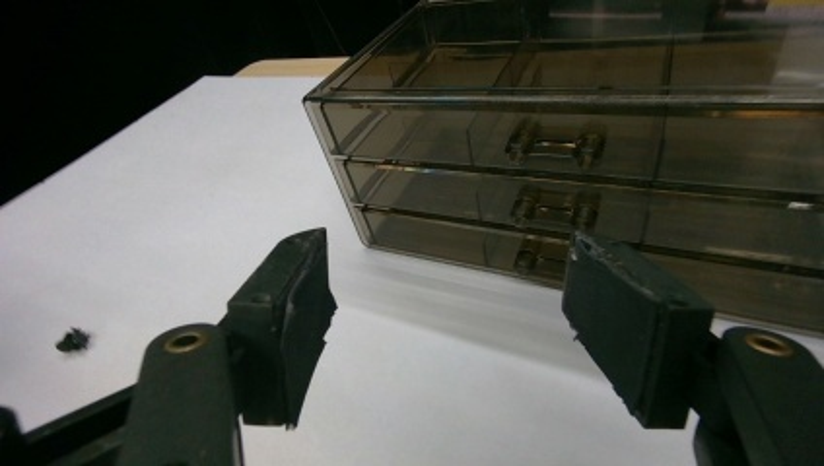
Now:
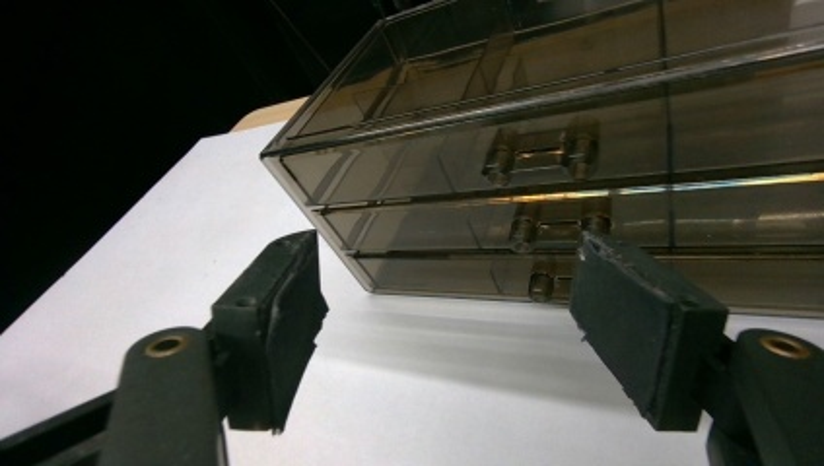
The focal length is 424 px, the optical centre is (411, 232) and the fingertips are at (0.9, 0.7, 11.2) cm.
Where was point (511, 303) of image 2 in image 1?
[495, 274]
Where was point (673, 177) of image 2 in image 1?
[656, 184]
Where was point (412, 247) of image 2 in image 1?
[417, 209]
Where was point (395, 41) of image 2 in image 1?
[431, 24]
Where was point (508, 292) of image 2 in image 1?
[494, 264]
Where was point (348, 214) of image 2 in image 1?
[366, 168]
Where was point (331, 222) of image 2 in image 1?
[350, 172]
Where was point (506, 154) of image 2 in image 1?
[527, 139]
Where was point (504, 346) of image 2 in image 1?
[482, 309]
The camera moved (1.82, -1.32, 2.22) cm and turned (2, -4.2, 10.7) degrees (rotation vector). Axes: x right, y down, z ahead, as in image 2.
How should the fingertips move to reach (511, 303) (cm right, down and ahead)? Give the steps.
Same point in image 1: (495, 274)
Lens distortion: small
With the camera's turn undone = (495, 274) rotated by (-2, 4.2, -10.7) degrees = (536, 270)
Parallax in y = 270 - 303 = -33 px
Pixels from centre = 270 - 232 = 38 px
Depth = (focal length * move down - pixels from centre * move ahead) / parallax = (424 * (-1.32) - 38 * 2.22) / (-33) = (-559.68 - 84.36) / (-33) = -644.04 / (-33) = 19.5 cm
Right of the camera = (x - centre x) * depth / focal length = (511 - 411) * 19.5 / 424 = 4.6 cm
Down from the camera = (y - centre y) * depth / focal length = (303 - 232) * 19.5 / 424 = 3.3 cm
From the fingertips = (right, down, depth) - fingertips = (4.6, 3.3, 19.5) - (0.9, 0.7, 11.2) = (3.7, 2.6, 8.3) cm
Would closing now pinch that exact spot? no
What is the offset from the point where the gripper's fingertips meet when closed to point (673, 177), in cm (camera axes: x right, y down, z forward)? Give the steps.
Same point in image 1: (656, 184)
Lens distortion: small
With the camera's turn undone = (656, 184) rotated by (-2, 4.2, -10.7) degrees = (685, 148)
Parallax in y = 148 - 177 = -29 px
Pixels from centre = 148 - 232 = -84 px
Depth = (focal length * move down - pixels from centre * move ahead) / parallax = (424 * (-1.32) - (-84) * 2.22) / (-29) = (-559.68 - (-186.48)) / (-29) = -373.2 / (-29) = 12.9 cm
Right of the camera = (x - centre x) * depth / focal length = (673 - 411) * 12.9 / 424 = 8.0 cm
Down from the camera = (y - centre y) * depth / focal length = (177 - 232) * 12.9 / 424 = -1.7 cm
From the fingertips = (right, down, depth) - fingertips = (8.0, -1.7, 12.9) - (0.9, 0.7, 11.2) = (7.1, -2.4, 1.7) cm
Would closing now pinch that exact spot? no
